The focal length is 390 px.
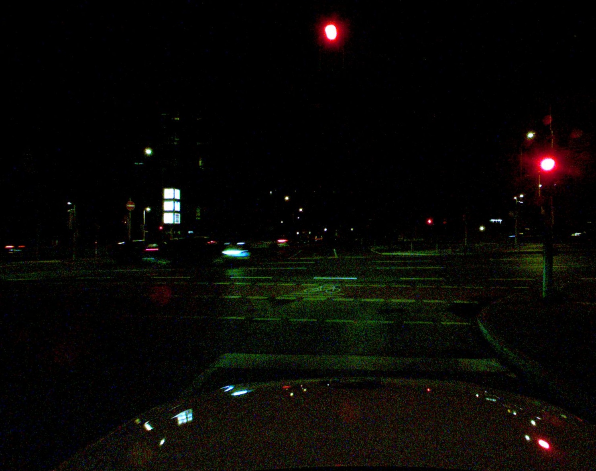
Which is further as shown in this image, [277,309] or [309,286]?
[309,286]

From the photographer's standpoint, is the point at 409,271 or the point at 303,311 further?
the point at 409,271

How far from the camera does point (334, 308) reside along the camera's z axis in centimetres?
803

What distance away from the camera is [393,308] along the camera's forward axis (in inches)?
311

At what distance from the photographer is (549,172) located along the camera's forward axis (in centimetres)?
790

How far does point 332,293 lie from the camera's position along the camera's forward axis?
395 inches

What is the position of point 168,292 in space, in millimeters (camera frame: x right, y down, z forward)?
(-3340, 1475, 10716)

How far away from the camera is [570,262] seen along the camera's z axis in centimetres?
1615

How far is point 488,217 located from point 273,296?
58.2 m

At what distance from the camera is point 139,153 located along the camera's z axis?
6347cm

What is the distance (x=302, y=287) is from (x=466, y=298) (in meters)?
4.53

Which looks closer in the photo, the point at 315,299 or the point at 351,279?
the point at 315,299

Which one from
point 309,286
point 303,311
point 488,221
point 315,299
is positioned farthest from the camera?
point 488,221

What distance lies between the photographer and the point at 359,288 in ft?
35.6

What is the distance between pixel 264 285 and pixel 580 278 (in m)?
10.4

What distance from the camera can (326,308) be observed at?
7962mm

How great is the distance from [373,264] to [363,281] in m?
5.82

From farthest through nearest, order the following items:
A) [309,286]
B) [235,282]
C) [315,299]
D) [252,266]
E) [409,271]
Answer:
[252,266] → [409,271] → [235,282] → [309,286] → [315,299]

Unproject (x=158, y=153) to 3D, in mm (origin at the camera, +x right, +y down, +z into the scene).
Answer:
(-21296, -12462, 63067)

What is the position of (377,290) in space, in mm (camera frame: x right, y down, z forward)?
(2148, 1462, 10316)

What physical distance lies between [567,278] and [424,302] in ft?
22.8

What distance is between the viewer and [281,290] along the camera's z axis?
10.6 m

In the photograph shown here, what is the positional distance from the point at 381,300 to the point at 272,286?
3.74m
